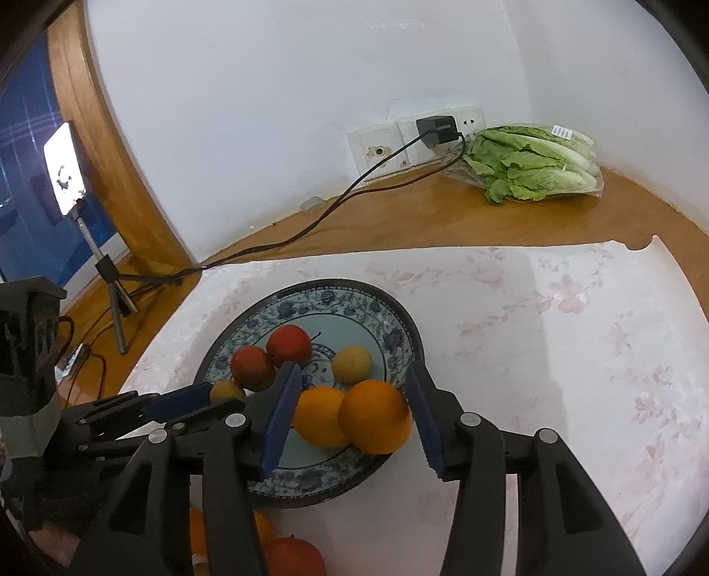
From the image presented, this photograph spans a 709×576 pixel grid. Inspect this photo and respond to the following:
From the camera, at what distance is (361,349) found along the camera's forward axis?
0.528ft

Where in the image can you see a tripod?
(108, 269)

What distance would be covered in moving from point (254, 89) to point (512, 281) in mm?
416

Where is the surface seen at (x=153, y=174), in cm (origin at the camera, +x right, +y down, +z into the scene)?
(-32.5, -19.7, 31.8)

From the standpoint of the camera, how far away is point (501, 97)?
372 mm

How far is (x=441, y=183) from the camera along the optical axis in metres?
0.360

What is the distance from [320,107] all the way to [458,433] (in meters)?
0.438

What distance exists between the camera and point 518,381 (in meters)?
0.134

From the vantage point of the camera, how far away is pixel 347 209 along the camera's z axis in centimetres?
37.8

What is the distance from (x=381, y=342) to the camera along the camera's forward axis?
180 mm

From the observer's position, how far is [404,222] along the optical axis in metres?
0.308

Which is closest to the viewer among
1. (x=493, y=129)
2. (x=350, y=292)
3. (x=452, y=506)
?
(x=452, y=506)

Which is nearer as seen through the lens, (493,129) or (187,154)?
(493,129)

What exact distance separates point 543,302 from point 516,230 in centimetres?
10.9

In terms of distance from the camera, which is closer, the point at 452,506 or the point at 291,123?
the point at 452,506

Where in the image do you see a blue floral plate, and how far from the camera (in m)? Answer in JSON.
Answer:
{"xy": [390, 328], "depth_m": 0.180}

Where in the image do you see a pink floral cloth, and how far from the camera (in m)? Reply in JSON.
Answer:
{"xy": [576, 355], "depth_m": 0.127}

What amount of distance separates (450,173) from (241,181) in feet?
1.026

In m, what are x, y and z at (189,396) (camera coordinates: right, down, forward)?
(-0.115, 0.068, 0.157)

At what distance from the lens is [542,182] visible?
0.250m
